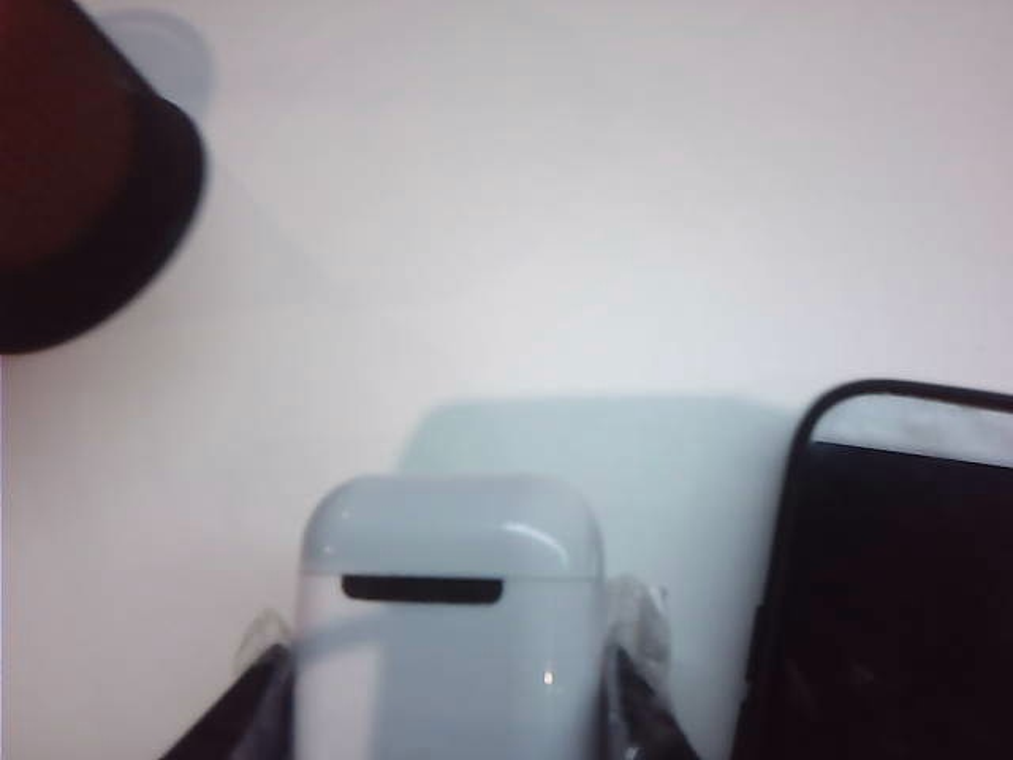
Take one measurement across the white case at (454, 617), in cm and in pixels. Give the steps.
Real size ≈ 3.9 cm
Edges: (296, 617), (605, 617)
Size in the image = 605 − 296 = 309 px
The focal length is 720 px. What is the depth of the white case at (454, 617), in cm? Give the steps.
Depth = focal length × real size / size in the image = 720 × 3.9 / 309 = 9.1 cm
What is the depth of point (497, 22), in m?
0.202
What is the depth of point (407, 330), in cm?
16.7
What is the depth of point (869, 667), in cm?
10.9
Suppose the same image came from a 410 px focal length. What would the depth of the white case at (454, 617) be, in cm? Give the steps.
Depth = focal length × real size / size in the image = 410 × 3.9 / 309 = 5.2 cm
